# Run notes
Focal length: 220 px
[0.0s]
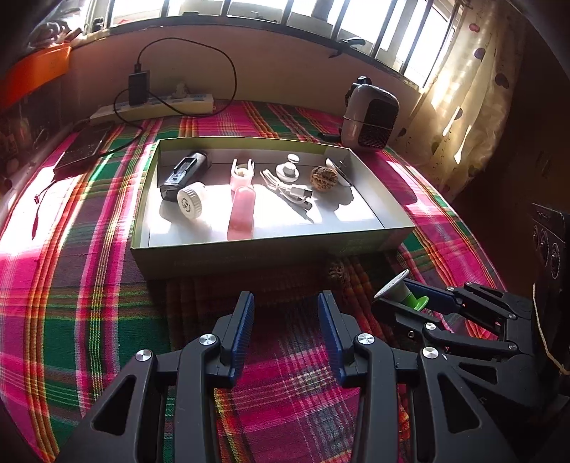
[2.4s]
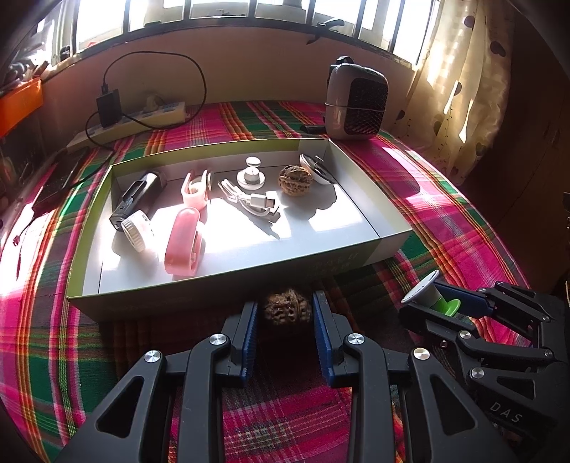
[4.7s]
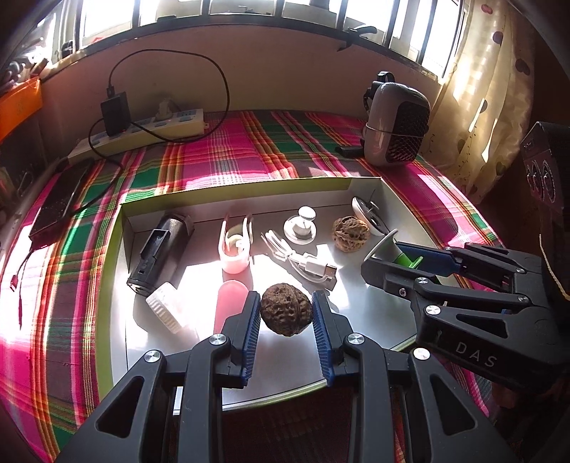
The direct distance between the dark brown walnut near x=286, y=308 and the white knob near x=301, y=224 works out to 0.075 meters.
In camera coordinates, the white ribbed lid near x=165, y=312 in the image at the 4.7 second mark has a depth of 0.101 meters.
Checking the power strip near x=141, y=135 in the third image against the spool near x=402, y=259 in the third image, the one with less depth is the spool.
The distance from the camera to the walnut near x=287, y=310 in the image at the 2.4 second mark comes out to 0.106 meters.
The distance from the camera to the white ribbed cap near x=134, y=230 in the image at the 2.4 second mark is 0.126 meters.
